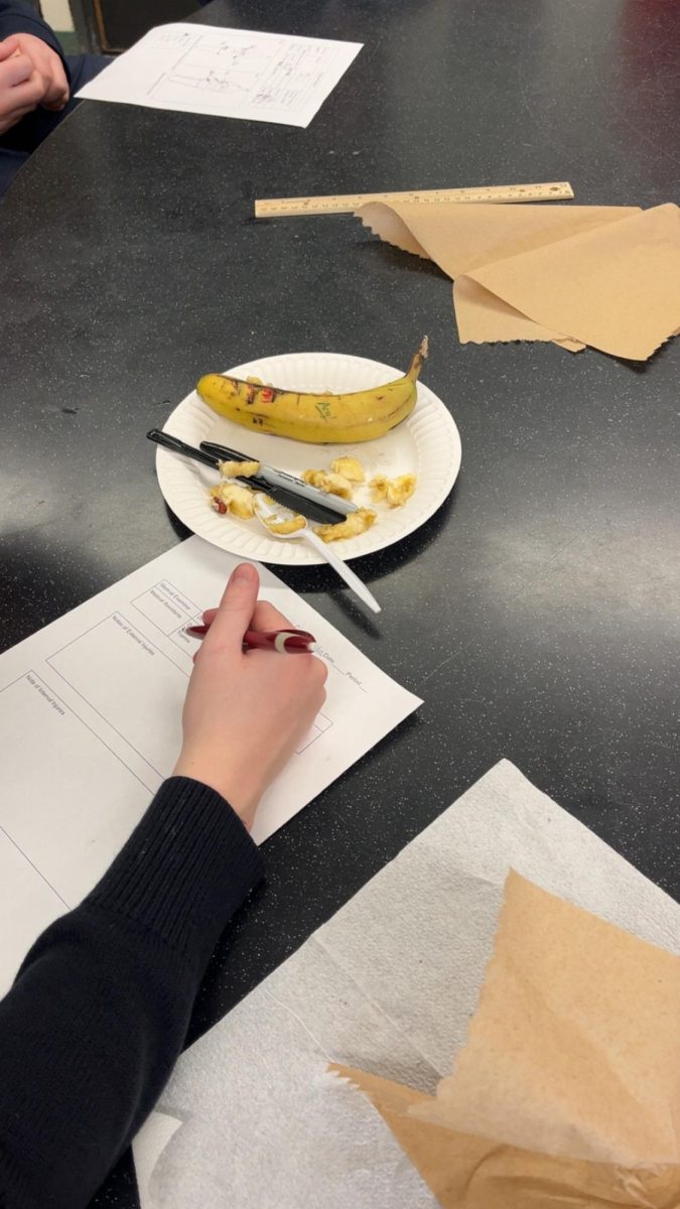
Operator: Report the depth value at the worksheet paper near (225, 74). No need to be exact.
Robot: 1.22 meters
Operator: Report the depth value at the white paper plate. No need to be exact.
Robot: 0.82 meters
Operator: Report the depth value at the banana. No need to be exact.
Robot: 0.81 meters
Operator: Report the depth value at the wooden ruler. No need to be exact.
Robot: 1.04 meters
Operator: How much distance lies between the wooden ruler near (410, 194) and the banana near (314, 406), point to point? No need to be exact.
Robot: 0.35 meters
